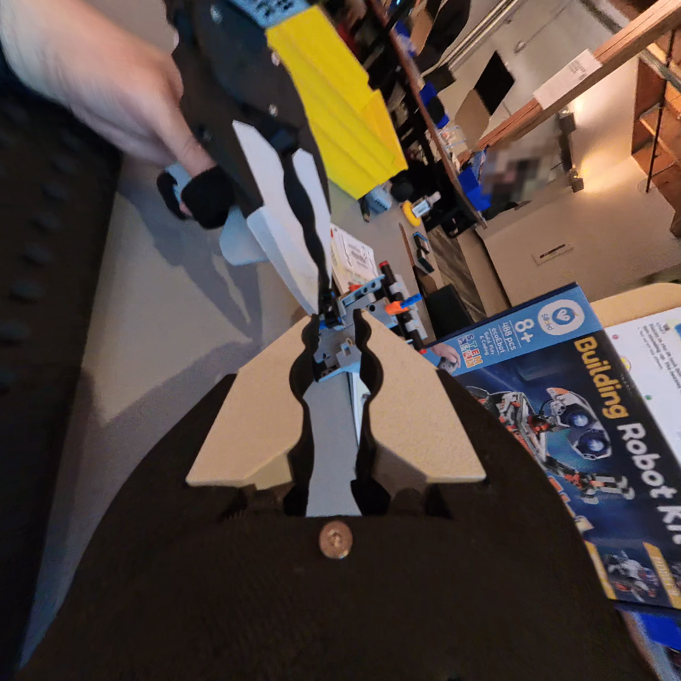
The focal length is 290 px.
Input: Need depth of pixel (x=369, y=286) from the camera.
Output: 22.2 cm
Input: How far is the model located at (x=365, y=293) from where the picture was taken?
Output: 22.6 cm
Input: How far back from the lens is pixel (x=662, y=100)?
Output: 406.9 cm
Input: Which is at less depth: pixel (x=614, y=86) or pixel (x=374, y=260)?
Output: pixel (x=374, y=260)
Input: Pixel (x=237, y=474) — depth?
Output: 6.5 cm
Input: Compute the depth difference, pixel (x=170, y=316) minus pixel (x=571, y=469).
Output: -11.3 cm
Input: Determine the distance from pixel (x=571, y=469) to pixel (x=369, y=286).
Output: 30.8 cm
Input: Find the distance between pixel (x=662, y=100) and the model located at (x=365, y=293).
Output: 686.3 cm
